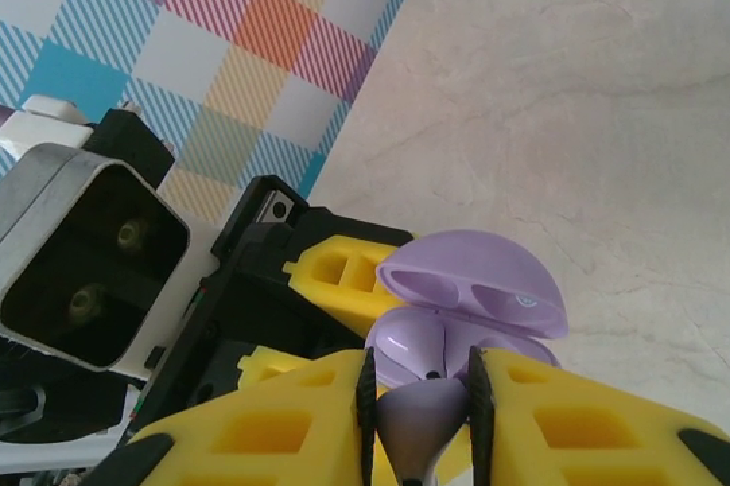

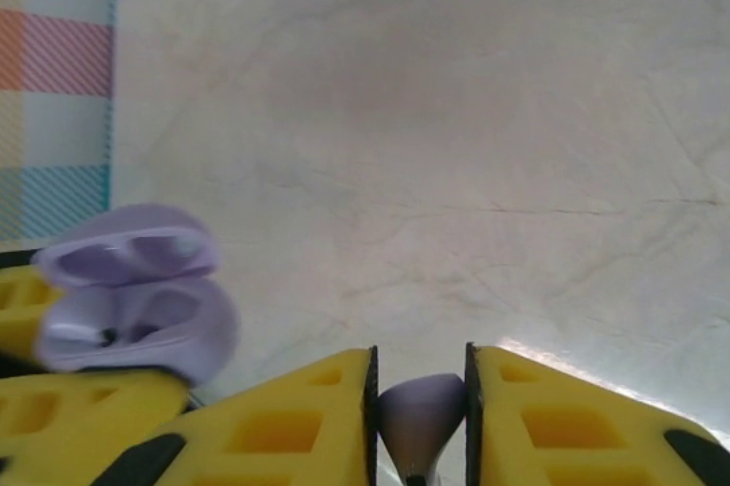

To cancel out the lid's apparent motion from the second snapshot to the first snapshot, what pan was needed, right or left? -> right
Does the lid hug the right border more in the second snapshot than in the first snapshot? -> no
